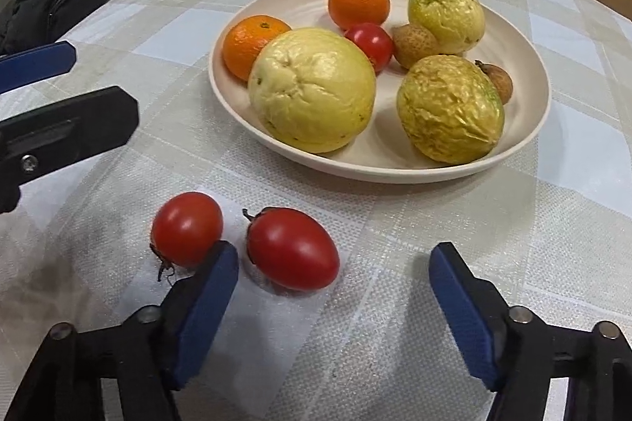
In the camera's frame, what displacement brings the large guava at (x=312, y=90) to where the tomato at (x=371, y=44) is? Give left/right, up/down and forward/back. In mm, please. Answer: 30 right, 41 up and 56 forward
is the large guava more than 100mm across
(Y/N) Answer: N
